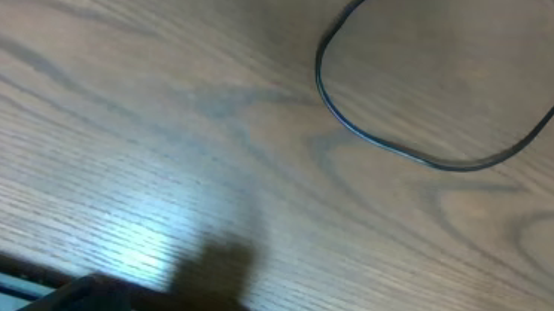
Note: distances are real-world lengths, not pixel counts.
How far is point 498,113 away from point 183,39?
0.291 metres

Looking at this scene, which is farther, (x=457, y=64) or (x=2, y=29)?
(x=457, y=64)

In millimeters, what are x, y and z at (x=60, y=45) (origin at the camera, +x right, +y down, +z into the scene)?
(-167, -87, 402)

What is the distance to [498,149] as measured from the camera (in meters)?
0.433

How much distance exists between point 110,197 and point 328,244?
0.593 feet

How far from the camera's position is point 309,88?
16.45 inches

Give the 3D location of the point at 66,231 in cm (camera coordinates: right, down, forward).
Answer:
(-16.1, 5.8, 40.4)

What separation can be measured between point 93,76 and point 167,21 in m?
0.073

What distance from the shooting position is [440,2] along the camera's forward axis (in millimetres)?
427

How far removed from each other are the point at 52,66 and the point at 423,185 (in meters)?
0.322

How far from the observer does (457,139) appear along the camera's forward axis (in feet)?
1.409

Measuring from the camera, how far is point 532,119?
0.436 metres

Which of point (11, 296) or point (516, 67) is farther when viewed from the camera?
point (516, 67)

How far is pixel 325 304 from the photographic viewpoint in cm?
42.1

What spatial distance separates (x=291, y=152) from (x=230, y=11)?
0.426 feet

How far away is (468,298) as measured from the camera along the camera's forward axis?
16.99 inches

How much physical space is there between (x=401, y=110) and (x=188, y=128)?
184 mm

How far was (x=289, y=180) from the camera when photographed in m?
0.417

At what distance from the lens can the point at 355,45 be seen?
0.421m

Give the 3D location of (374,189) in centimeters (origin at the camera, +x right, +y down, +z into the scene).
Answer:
(8.7, 3.0, 42.3)
